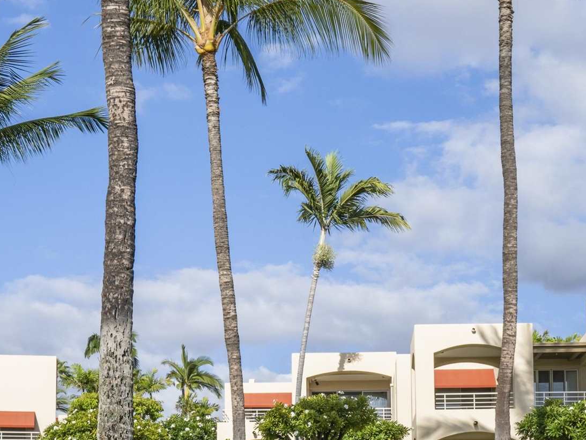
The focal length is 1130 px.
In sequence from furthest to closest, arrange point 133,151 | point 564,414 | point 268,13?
point 564,414 → point 268,13 → point 133,151

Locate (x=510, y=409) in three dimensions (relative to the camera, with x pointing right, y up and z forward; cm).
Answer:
(428, -372, 2199)

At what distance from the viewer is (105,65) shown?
47.9ft

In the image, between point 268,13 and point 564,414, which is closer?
point 268,13

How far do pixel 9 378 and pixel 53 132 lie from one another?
18743 millimetres

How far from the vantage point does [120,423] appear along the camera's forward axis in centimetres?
1403

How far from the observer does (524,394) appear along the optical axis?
34.9 metres

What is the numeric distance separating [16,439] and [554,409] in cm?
2144

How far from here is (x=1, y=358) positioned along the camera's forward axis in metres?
44.0

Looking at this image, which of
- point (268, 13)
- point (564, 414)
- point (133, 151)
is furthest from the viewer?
point (564, 414)

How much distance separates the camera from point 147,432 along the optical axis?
35281 mm

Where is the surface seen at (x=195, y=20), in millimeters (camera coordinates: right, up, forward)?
(-1746, 3575, 20423)

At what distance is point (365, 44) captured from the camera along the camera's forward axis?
21169mm

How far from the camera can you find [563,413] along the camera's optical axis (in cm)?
3213

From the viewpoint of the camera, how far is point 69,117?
91.7 feet

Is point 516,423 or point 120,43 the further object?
point 516,423

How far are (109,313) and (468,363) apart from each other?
91.1 ft

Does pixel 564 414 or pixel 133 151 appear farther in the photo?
pixel 564 414

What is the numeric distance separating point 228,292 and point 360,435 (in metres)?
14.6

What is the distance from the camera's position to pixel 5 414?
4324 centimetres

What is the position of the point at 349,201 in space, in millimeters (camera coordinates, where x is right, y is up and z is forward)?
(2027, 647, 40518)

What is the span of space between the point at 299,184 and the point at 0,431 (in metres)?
15.1

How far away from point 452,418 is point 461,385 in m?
2.06
